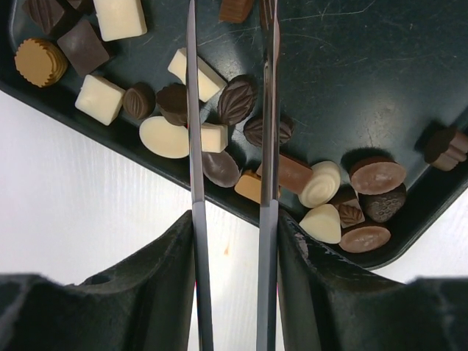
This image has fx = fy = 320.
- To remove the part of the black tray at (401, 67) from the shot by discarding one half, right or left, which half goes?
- Right.
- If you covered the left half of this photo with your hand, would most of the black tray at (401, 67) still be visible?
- Yes.
